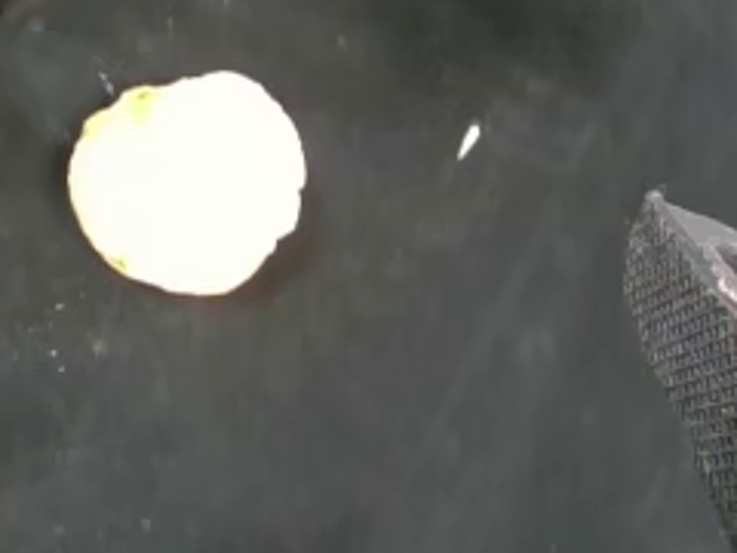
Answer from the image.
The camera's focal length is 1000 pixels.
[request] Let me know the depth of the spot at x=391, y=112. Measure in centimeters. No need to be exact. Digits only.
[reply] 41
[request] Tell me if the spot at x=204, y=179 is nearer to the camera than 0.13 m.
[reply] nope
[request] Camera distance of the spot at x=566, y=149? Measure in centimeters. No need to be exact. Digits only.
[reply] 44
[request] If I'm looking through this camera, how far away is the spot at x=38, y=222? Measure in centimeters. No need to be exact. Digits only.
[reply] 33
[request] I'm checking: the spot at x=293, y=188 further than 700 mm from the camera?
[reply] nope
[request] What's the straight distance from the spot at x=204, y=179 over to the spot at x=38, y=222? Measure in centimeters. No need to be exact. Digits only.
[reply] 6
